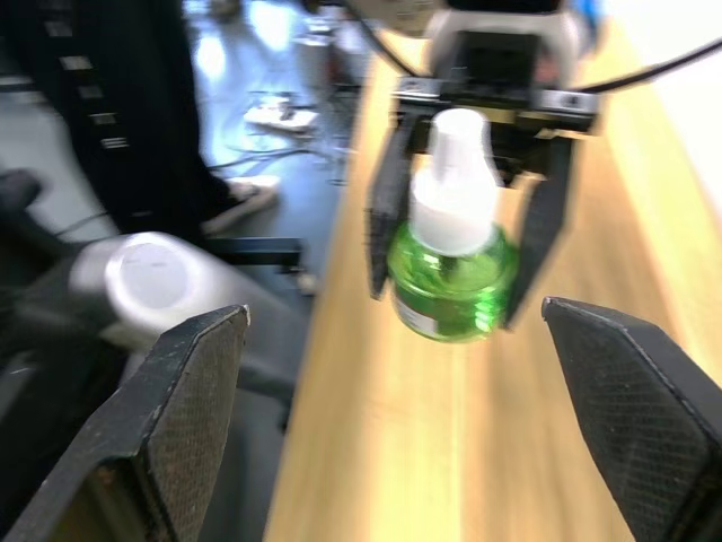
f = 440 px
1. Does the white cap stretch wider than 4 centimetres?
nope
2. How long is the white cap from one end to the other? (Unit: centimeters) Reply in plain English.
4.1 centimetres or so.
3. Let's figure out how wide the green liquid bottle is. (Unit: centimeters) Reply in plain English.
roughly 3.3 centimetres
4. Estimate depth: the white cap. (Unit: centimeters) Reply in plain English.
Estimated at 11.8 centimetres.
